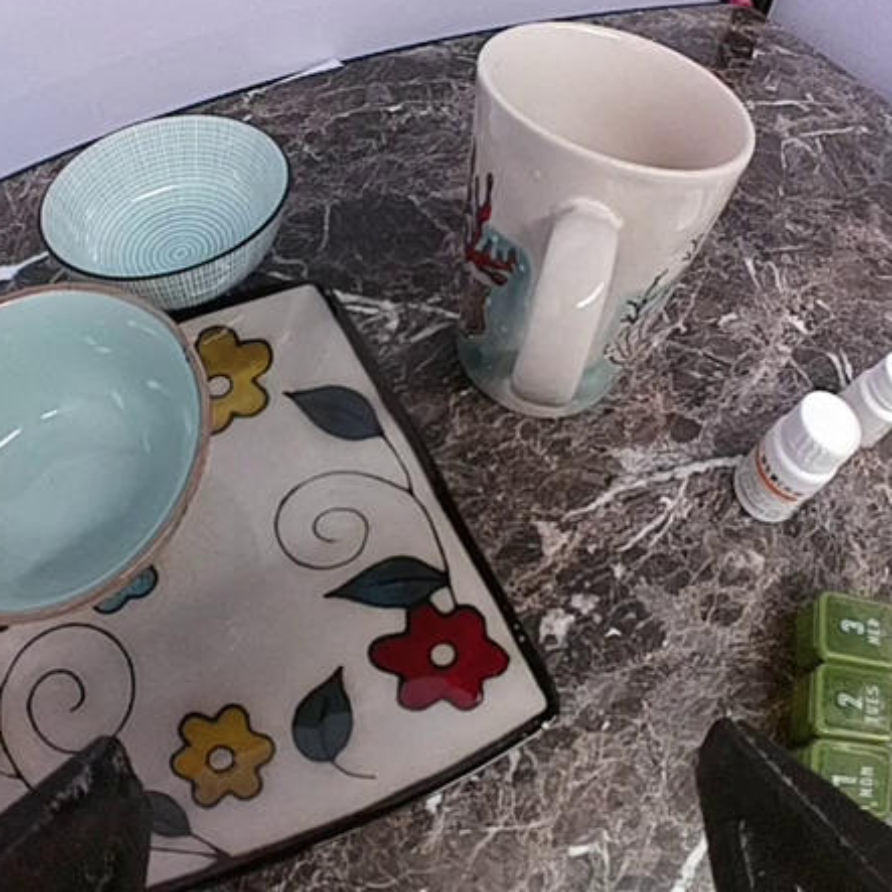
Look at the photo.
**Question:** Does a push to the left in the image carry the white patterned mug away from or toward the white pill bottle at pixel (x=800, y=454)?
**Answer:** away from

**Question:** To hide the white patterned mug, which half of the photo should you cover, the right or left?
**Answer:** right

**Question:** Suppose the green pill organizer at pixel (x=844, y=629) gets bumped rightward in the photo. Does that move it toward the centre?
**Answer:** no

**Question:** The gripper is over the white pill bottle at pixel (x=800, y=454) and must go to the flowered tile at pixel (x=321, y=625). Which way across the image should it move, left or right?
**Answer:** left

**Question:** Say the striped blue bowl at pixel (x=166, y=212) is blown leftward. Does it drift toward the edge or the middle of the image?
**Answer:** the edge

